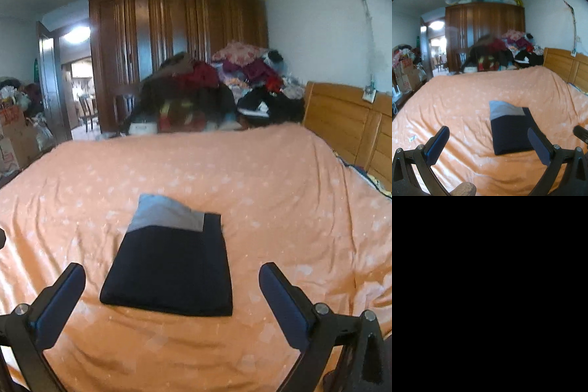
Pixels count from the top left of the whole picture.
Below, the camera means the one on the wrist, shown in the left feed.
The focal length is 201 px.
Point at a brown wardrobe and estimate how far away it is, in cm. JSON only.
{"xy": [173, 33], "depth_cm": 156.0}
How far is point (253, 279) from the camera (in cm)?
38.9
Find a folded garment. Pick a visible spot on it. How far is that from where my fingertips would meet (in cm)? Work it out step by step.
Where the fingertips would meet: pixel (173, 260), depth ≈ 12.9 cm
Folded garment: pixel (173, 264), depth ≈ 42.7 cm
Ahead = object depth - fingertip depth = 42.7 - 12.9 = 29.8 cm
Right of the fingertips ≈ 0.4 cm
Down from the fingertips ≈ 9.4 cm
Total distance = √(ahead² + right² + down²) = √(29.8² + 0.4² + 9.4²) = 31.2 cm
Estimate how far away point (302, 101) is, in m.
1.190
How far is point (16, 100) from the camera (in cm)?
139.3
